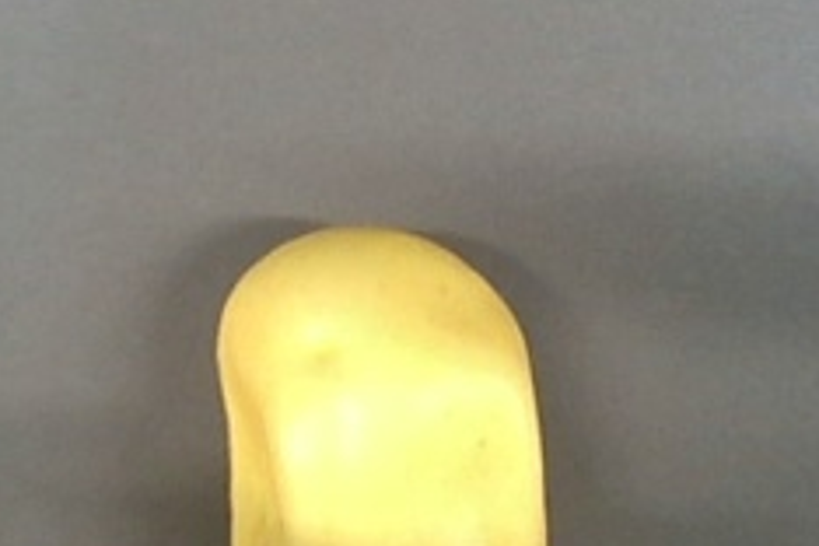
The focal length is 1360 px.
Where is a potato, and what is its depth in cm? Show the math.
Location: (383, 484)
Endpoints: (229, 496), (543, 476)
Span in the image = √((543 - 229)² + (496 - 476)²) = 315 px
Physical span ≈ 5.1 cm
Distance from the camera = focal length × physical span / span in the image = 1360 × 5.1 / 315 = 22.0 cm
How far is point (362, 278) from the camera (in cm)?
22.0
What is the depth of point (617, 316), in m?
0.264
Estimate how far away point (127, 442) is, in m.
0.263
